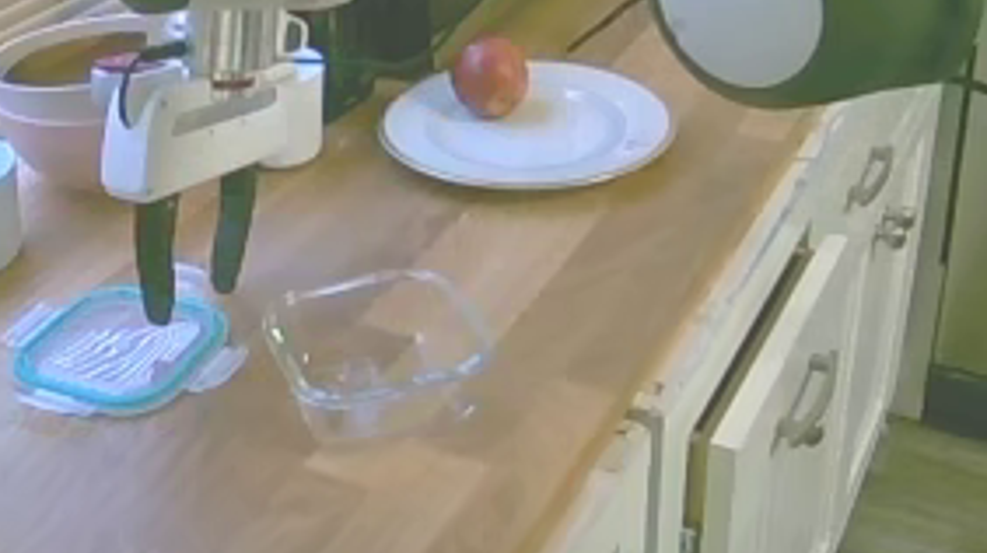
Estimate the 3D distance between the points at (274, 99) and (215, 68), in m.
0.111
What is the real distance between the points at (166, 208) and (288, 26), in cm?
15.6
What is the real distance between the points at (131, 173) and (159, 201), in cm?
4.5
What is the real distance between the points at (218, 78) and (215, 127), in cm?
3.6
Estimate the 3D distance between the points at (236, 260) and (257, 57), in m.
0.172
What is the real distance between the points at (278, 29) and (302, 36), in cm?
5.3
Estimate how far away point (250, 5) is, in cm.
80.4
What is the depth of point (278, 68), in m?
0.964
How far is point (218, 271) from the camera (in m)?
1.010
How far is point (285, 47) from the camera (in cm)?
95.4
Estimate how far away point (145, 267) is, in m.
0.922
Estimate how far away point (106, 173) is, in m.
0.863
